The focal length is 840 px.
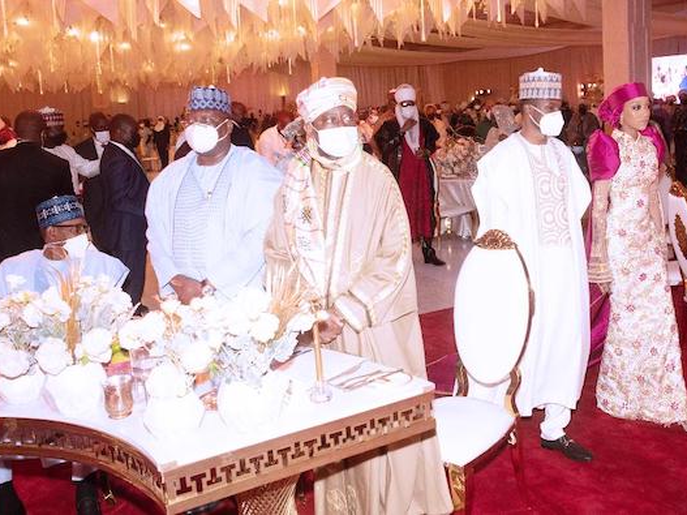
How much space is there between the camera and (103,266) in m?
3.07

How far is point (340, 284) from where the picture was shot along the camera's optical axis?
8.98ft

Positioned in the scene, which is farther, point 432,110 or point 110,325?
point 432,110

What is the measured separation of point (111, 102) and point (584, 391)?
72.0 feet

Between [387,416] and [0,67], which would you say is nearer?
[387,416]

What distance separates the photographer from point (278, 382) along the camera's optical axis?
194 centimetres

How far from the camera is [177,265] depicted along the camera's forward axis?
3293 mm

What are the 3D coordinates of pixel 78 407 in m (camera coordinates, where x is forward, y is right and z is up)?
(2.11, -0.67, -0.38)

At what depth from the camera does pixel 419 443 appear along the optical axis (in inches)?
105

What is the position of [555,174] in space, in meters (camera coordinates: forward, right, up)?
(3.56, 0.91, 0.36)

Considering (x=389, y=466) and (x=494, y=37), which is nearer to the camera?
(x=389, y=466)

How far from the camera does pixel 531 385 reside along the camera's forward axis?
3691 mm

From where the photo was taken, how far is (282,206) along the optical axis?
9.41ft

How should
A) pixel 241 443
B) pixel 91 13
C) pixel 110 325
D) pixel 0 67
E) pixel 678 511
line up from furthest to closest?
pixel 0 67
pixel 91 13
pixel 678 511
pixel 110 325
pixel 241 443

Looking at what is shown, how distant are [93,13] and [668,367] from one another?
9.88m

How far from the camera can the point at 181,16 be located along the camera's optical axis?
12135 millimetres

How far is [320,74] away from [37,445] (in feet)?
39.6

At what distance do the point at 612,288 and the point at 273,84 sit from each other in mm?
22380

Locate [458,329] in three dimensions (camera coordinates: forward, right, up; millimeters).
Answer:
(3013, 413, -258)

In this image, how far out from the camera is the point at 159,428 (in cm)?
191

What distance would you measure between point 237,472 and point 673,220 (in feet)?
11.9

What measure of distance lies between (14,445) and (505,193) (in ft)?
7.21

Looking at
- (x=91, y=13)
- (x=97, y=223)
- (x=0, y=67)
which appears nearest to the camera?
(x=97, y=223)
